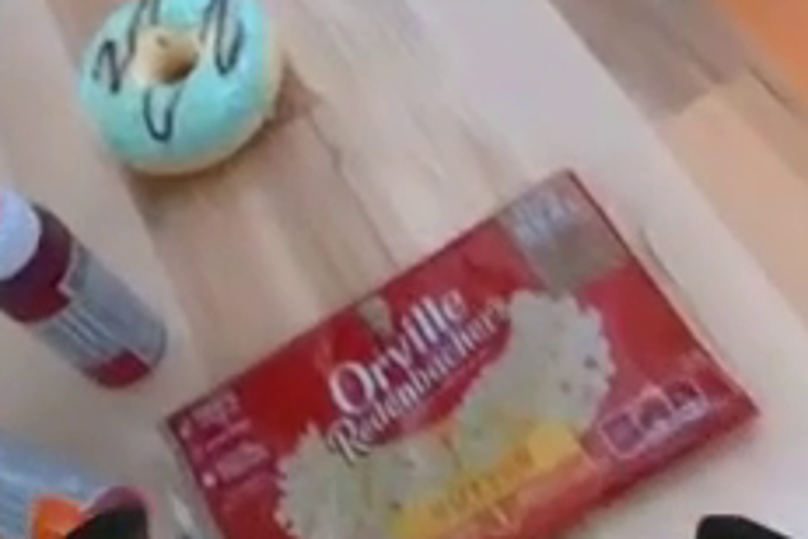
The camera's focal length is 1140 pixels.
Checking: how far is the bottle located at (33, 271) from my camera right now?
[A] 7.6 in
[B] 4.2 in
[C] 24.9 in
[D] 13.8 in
D
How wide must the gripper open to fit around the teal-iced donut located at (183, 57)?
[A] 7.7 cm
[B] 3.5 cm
A
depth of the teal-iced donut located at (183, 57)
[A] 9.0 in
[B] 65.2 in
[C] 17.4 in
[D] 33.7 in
C
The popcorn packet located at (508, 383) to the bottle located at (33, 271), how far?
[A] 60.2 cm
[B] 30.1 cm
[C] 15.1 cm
C
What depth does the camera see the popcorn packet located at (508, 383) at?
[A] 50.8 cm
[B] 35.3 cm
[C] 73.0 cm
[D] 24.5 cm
B
